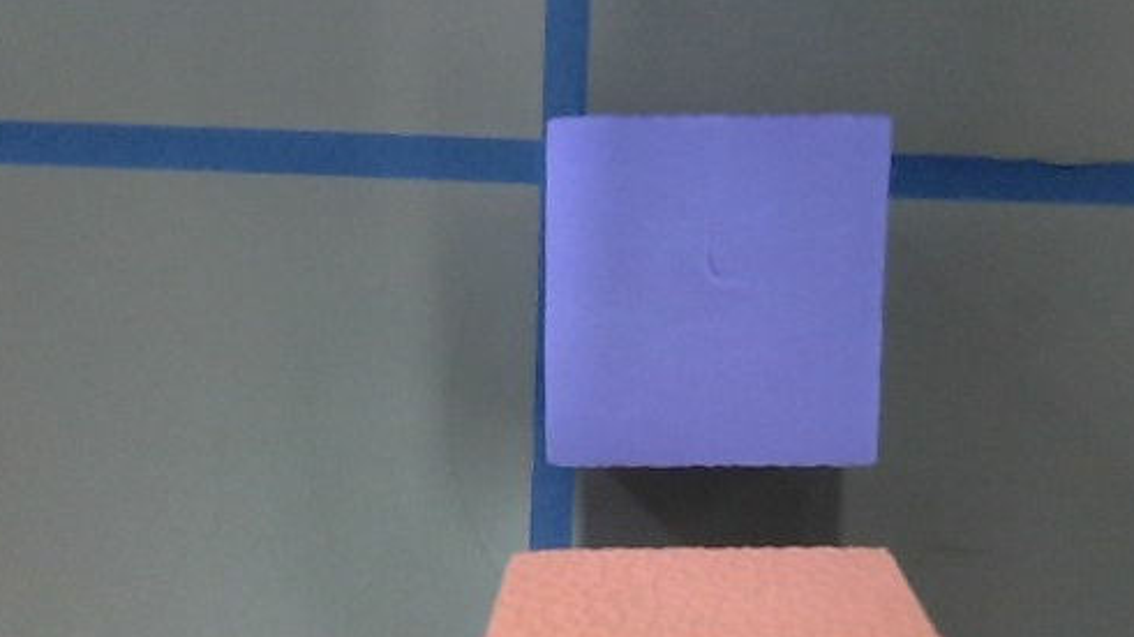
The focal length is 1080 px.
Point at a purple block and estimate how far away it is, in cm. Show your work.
Location: (712, 243)
Edges: (718, 118), (718, 465)
Apparent size = 465 − 118 = 347 px
Actual size ≈ 5.9 cm
Depth = focal length × actual size ÷ apparent size = 1080 × 5.9 ÷ 347 = 18.4 cm
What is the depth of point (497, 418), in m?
0.256
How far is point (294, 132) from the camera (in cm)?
24.8
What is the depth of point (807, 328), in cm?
18.7
